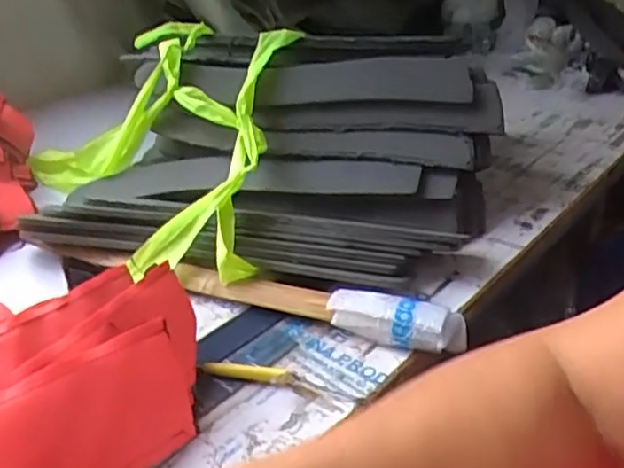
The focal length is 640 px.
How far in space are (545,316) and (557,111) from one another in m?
0.367

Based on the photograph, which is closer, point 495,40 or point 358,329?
point 358,329

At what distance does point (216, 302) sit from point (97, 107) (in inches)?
30.60

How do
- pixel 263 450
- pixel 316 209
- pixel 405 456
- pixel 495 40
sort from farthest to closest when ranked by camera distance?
pixel 495 40 → pixel 316 209 → pixel 263 450 → pixel 405 456

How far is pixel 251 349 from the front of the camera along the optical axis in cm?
56.4

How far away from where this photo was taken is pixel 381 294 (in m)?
0.581

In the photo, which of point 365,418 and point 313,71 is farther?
point 313,71

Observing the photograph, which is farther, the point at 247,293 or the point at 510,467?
the point at 247,293

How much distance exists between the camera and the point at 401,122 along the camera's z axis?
0.743 m

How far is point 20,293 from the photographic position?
0.686 metres

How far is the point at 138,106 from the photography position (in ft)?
2.598

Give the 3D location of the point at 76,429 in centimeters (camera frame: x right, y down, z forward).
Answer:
(-15.5, 12.9, 42.3)

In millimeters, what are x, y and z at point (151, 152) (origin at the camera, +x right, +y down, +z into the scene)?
(-211, -106, 839)

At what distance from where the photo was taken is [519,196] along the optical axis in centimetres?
80.3

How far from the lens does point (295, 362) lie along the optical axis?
1.806 feet

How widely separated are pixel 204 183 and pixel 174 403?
0.339 metres

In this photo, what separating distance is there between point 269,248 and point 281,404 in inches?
7.29

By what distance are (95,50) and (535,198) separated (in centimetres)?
80.0

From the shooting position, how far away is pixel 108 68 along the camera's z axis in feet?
3.848

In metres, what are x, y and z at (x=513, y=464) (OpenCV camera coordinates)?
(0.092, 0.105, 0.292)

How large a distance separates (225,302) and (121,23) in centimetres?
71.9

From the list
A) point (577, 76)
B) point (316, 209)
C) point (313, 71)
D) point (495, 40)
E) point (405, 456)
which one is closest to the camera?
point (405, 456)

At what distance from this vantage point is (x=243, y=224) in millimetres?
680
